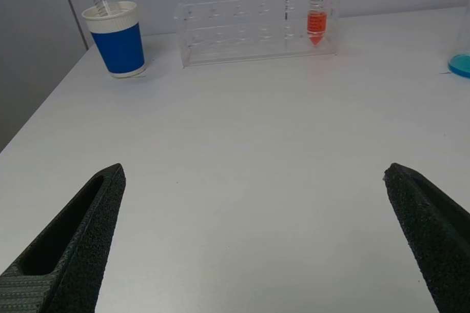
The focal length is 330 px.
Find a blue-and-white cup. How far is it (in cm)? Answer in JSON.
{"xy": [113, 28], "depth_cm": 46.1}
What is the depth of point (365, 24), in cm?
60.3
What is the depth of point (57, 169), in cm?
35.6
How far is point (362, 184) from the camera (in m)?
0.29
